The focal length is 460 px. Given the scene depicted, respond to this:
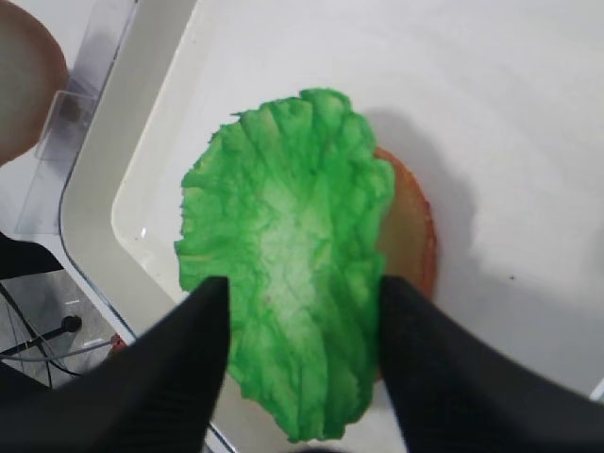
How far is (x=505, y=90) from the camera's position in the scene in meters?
0.16

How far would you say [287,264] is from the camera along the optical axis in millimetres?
117

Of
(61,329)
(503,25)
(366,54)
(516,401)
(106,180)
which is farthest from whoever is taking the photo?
(61,329)

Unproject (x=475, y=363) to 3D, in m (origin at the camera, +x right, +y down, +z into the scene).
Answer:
(0.028, 0.025, 0.077)

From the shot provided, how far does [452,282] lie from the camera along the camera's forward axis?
0.17 m

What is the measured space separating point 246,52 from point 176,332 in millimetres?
158

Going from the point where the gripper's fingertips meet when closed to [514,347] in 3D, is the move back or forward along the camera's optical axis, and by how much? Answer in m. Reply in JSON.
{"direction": "forward", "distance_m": 0.032}

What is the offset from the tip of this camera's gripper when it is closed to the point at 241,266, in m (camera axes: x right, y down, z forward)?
(-0.017, -0.010, 0.005)

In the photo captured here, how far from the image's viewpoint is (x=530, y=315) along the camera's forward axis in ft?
0.50

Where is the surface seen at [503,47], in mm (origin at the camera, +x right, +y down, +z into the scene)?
(67, -55, 157)

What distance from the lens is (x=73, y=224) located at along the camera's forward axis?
0.25 metres

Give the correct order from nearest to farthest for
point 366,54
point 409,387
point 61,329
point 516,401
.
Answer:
point 516,401
point 409,387
point 366,54
point 61,329

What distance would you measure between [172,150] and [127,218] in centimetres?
5.0

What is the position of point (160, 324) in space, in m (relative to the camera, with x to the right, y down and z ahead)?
(-0.029, 0.022, 0.093)

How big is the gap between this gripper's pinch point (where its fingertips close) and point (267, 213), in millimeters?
26

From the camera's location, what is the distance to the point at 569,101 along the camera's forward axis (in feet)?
0.48

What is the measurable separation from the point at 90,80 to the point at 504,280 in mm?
242

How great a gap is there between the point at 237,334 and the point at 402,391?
47mm

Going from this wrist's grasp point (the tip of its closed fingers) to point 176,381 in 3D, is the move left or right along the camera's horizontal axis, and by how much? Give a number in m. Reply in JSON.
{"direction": "left", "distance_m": 0.022}

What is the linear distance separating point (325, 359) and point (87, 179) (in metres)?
0.19

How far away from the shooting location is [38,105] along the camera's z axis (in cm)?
26.3

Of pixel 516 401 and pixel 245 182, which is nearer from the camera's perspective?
pixel 516 401

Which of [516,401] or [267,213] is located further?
[267,213]

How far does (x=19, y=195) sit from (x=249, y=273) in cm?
26.6

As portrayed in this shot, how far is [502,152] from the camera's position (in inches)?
6.17

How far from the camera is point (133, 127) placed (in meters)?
0.25
